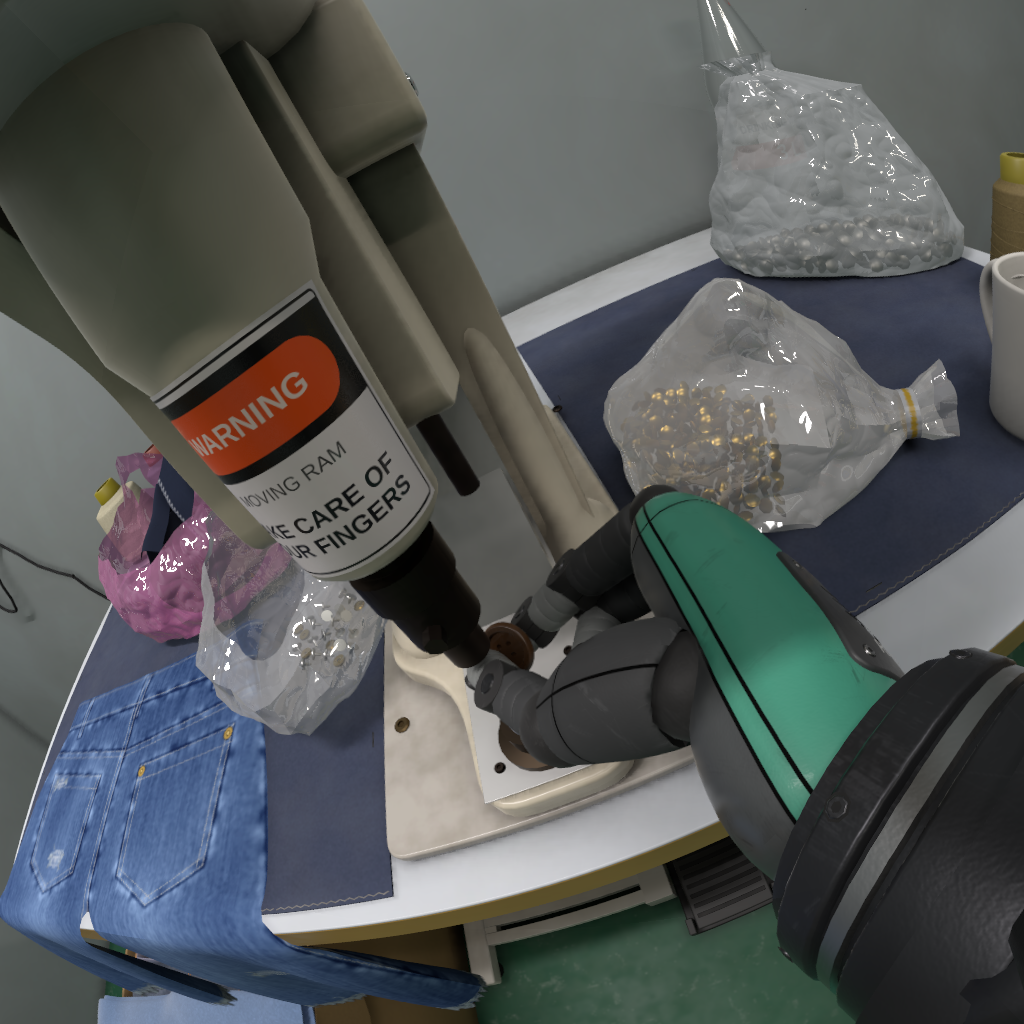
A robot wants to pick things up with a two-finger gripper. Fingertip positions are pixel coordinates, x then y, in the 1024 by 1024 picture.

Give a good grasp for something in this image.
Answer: [[885, 436], [932, 430]]

